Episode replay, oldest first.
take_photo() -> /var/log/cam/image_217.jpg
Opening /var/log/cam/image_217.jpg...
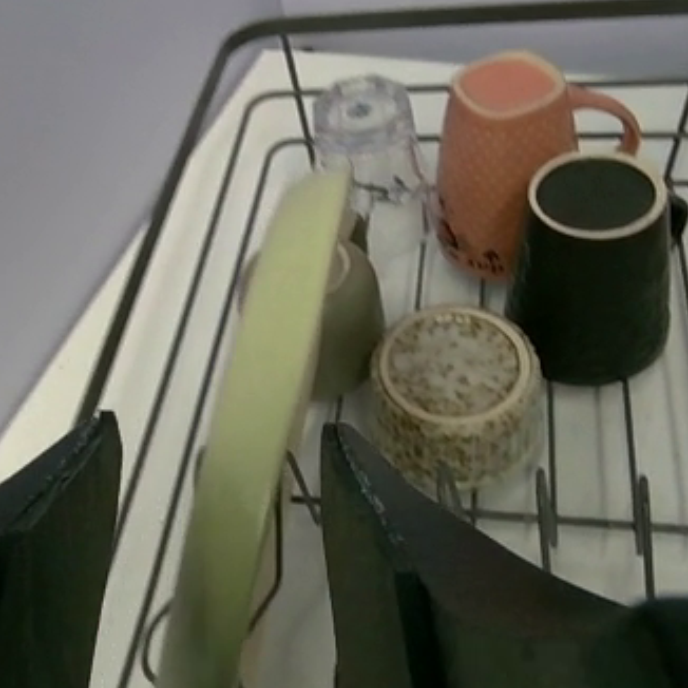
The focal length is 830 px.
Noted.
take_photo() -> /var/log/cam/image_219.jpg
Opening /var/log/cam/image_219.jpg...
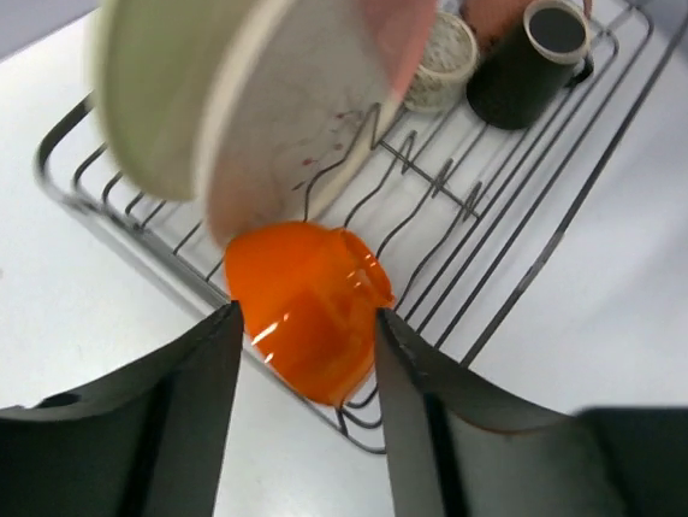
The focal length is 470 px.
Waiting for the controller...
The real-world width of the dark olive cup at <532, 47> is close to 57 millimeters.
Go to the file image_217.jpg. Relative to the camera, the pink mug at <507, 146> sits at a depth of 346 millimeters.
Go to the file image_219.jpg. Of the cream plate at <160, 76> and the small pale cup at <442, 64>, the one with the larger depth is the small pale cup.
